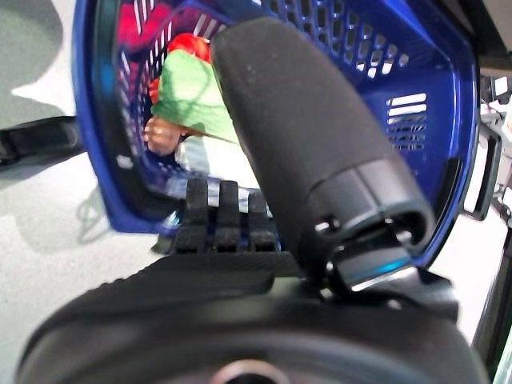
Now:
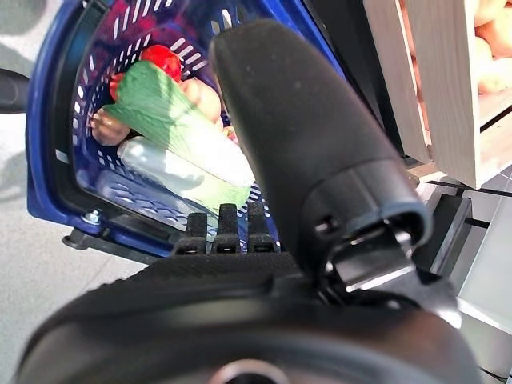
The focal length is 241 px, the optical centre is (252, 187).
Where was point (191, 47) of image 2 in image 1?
[214, 22]
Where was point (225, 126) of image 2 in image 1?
hidden
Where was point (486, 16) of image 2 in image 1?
out of view
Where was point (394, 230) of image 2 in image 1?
on the gripper
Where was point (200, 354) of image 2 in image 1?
on the gripper
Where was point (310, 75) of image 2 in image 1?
on the gripper
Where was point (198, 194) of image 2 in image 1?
hidden
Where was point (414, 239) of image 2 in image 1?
on the gripper
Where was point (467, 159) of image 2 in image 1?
out of view
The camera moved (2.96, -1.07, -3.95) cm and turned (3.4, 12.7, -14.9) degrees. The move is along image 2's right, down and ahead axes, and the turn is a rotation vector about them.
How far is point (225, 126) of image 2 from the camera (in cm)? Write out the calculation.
Match in image 1: hidden, so can't triangulate
Depth by eye ~ 53.1 cm
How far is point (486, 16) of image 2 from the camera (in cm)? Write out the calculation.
Match in image 1: out of view, so can't triangulate
Depth by eye ~ 29.2 cm
